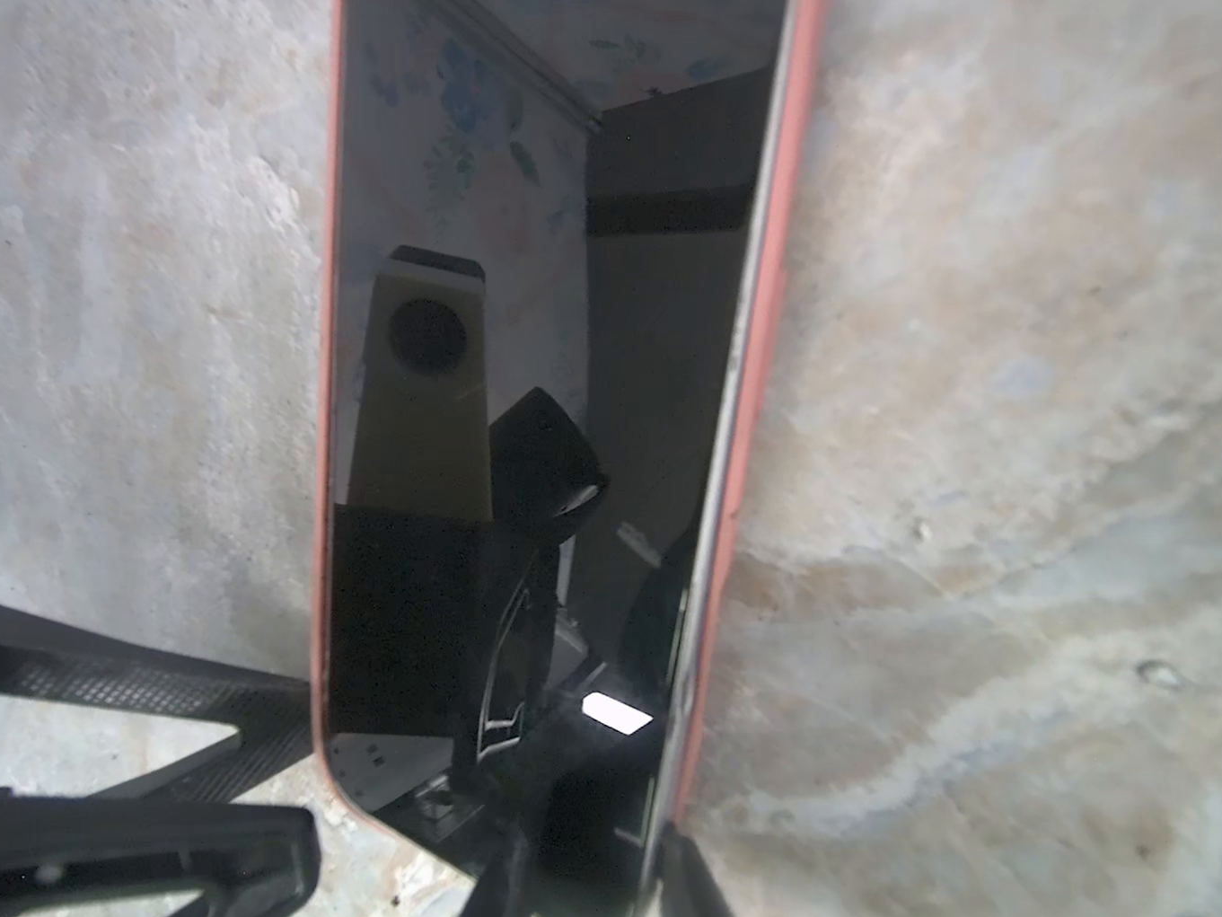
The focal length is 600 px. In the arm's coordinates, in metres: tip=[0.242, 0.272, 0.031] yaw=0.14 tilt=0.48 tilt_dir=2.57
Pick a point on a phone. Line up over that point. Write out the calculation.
Phone: at (462, 661)
Where the gripper would land: (625, 802)
Offset right in the picture ~ -0.030 m
Offset up in the picture ~ 0.024 m
Picture right, in the arm's axes = (cos(yaw), sin(yaw)) = (cos(0.14), sin(0.14)) = (0.990, 0.140)
Picture up, in the arm's axes = (-sin(yaw), cos(yaw)) = (-0.140, 0.990)
Move = offset right * picture right + offset up * picture up = -0.030 * (0.990, 0.140) + 0.024 * (-0.140, 0.990) = (-0.033, 0.020) m
Target = tip + move = (0.242, 0.272) + (-0.033, 0.020) = (0.209, 0.292) m
Length of the move = sqrt((-0.033)**2 + 0.020**2) = 0.039 m
Lined up before the move (within 0.02 m)? 0.039 >= 0.02, so no
